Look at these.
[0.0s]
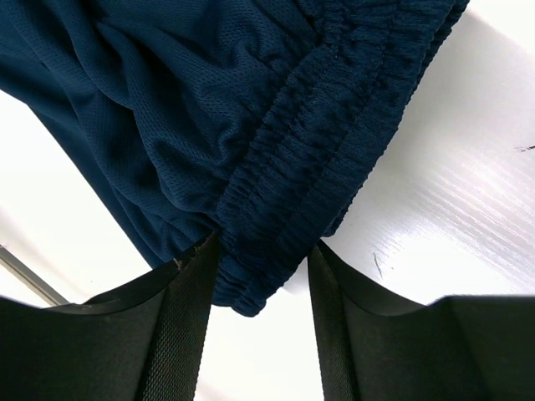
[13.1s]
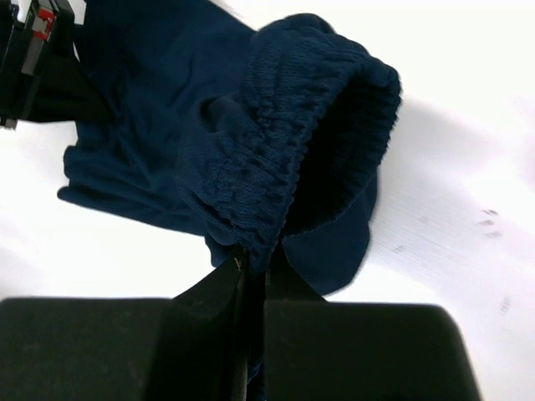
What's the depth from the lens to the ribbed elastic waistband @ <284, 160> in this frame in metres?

0.110 m

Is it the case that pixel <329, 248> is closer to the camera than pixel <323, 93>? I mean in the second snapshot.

no

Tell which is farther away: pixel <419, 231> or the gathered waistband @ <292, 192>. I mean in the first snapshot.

pixel <419, 231>

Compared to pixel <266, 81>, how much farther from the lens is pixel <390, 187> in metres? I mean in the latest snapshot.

0.197 m

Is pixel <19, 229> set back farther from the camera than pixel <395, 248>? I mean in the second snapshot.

yes

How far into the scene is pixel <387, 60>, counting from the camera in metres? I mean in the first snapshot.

0.116 m

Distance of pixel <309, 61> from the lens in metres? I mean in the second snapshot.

0.112 m

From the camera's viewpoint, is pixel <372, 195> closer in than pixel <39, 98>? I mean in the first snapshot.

yes

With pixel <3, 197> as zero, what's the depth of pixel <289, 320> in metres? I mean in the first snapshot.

-0.080 m

